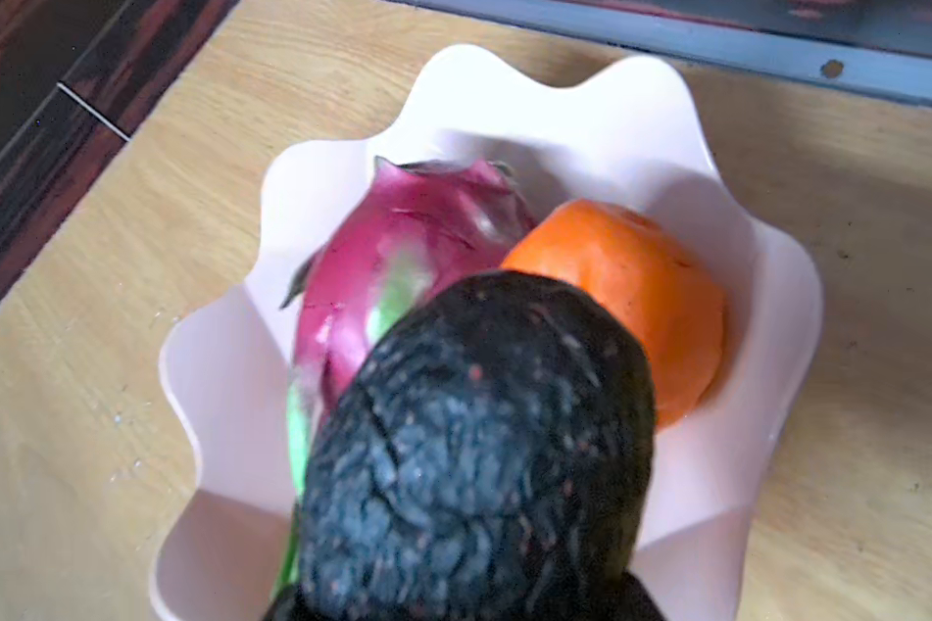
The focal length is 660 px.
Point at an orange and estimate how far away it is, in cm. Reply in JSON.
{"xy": [633, 287], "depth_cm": 18.1}
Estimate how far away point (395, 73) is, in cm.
41.8
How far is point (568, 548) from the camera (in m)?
0.07
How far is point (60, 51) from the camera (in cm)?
54.9
